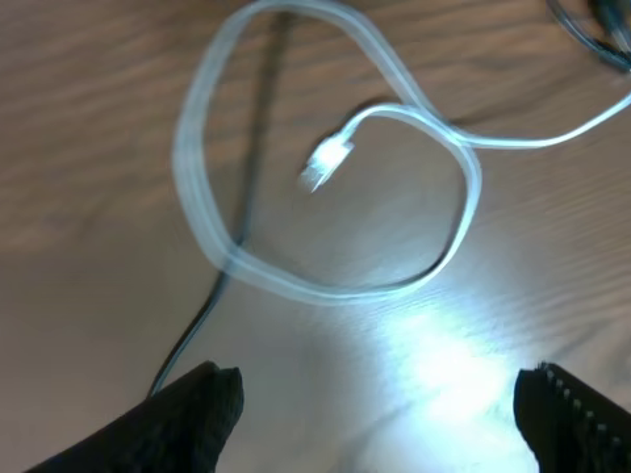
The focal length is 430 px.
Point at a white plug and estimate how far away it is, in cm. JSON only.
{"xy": [331, 151], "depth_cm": 24.3}
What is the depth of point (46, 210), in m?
0.232
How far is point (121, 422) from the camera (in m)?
0.066
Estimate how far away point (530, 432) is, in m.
0.099
